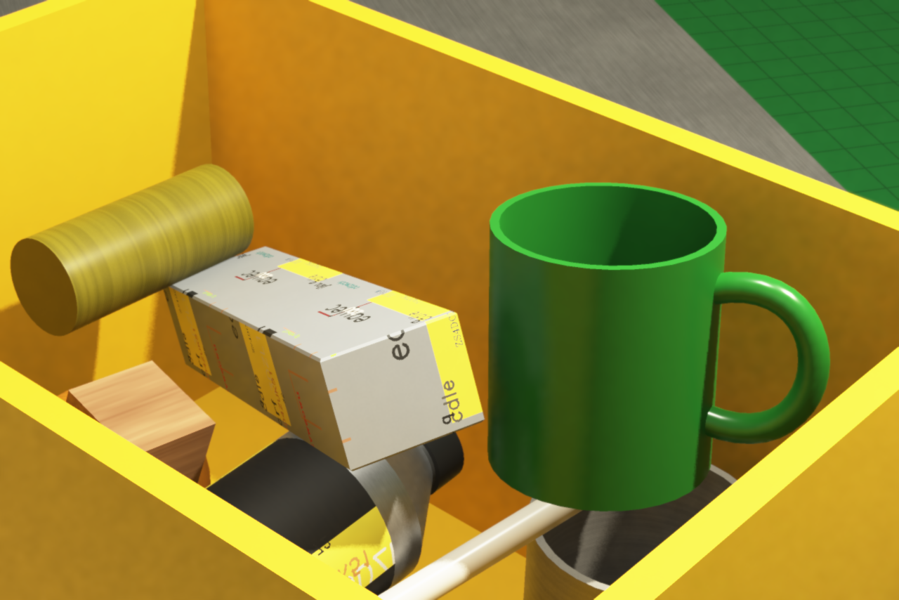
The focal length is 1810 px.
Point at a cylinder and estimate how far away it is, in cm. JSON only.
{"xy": [130, 249], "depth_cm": 67.3}
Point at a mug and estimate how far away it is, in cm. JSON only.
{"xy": [622, 346], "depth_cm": 55.2}
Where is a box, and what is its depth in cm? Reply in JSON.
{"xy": [327, 354], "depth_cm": 53.8}
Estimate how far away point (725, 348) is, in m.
0.645
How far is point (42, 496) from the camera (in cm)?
49.4
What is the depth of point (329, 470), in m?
0.581
